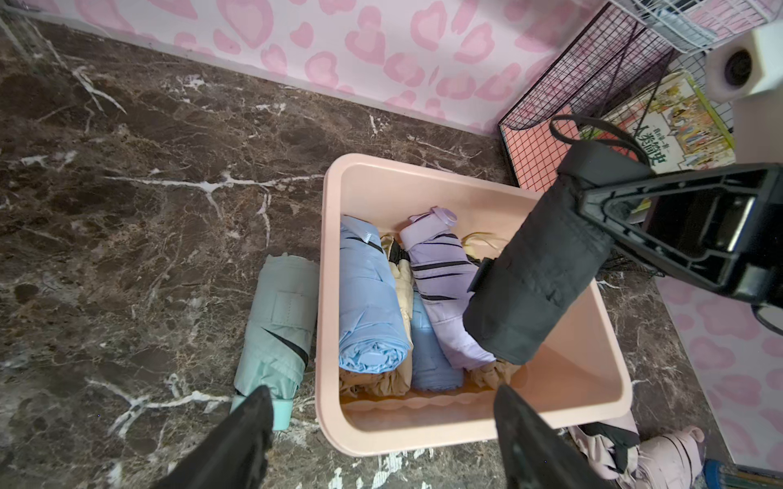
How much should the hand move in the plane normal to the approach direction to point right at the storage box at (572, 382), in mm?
Right by 200 mm / down by 164 mm
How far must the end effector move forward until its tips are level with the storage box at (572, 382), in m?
0.132 m
